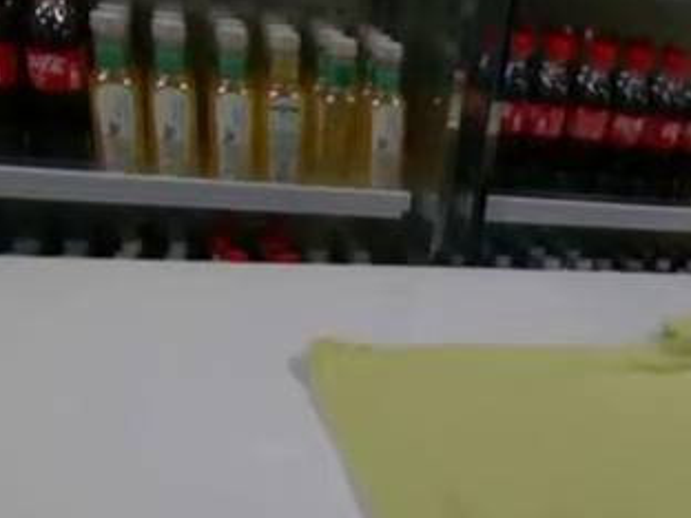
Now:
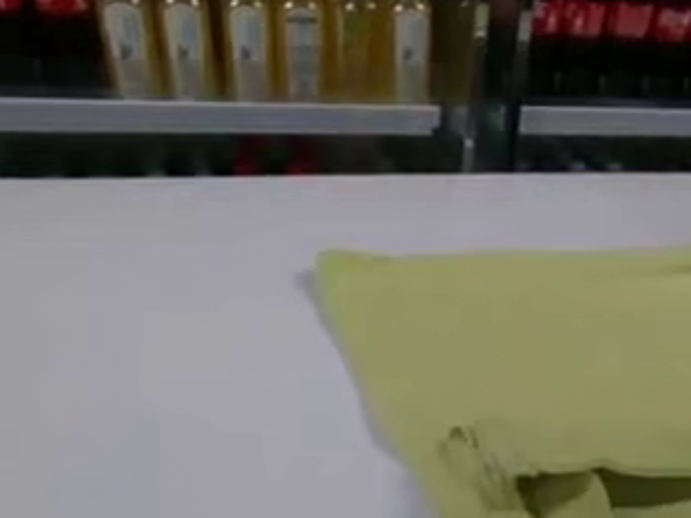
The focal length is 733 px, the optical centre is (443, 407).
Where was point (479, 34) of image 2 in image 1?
[451, 129]
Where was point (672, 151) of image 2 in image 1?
[624, 240]
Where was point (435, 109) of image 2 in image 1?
[406, 195]
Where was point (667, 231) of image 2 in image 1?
[622, 327]
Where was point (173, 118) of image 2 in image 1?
[156, 192]
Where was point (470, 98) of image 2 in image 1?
[440, 186]
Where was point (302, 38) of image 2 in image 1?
[284, 125]
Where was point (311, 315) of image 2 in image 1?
[301, 399]
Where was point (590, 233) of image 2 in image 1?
[553, 328]
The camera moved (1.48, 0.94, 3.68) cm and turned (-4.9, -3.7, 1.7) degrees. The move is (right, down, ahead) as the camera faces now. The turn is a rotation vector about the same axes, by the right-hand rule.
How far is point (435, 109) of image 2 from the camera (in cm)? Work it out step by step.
Same point in image 1: (406, 195)
Lens distortion: small
Corrected for the turn = (406, 195) rotated by (4.9, 3.7, -1.7) degrees = (446, 126)
Parallax in y = 126 - 109 = 17 px
Pixels from centre = 126 - 407 = -281 px
Depth = (focal length * move down - pixels from centre * move ahead) / parallax = (733 * 0.94 - (-281) * 3.68) / 17 = (689.02 - (-1034.08)) / 17 = 1723.1 / 17 = 101.4 cm
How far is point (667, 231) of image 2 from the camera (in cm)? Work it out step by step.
Same point in image 1: (622, 327)
Lens distortion: small
Corrected for the turn = (622, 327) rotated by (4.9, 3.7, -1.7) degrees = (672, 255)
Parallax in y = 255 - 231 = 24 px
Pixels from centre = 255 - 407 = -152 px
Depth = (focal length * move down - pixels from centre * move ahead) / parallax = (733 * 0.94 - (-152) * 3.68) / 24 = (689.02 - (-559.36)) / 24 = 1248.38 / 24 = 52.0 cm
